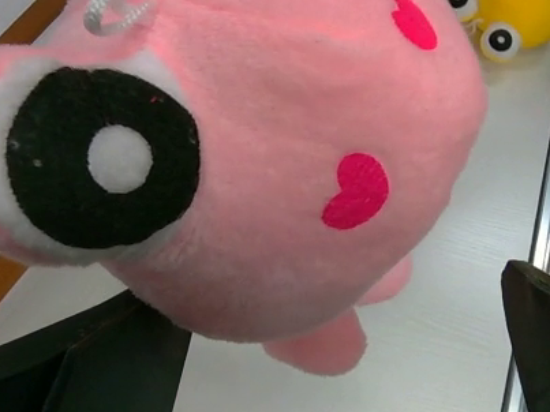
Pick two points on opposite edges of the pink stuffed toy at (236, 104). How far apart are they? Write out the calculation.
Real size ≈ 8.0 cm
Edge pixels: (63, 14), (441, 210)
Size in pixels = √((441 - 63)² + (210 - 14)²) = 426 px
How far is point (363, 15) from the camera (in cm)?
9.6
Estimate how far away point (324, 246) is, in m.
0.102
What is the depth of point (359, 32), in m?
0.094
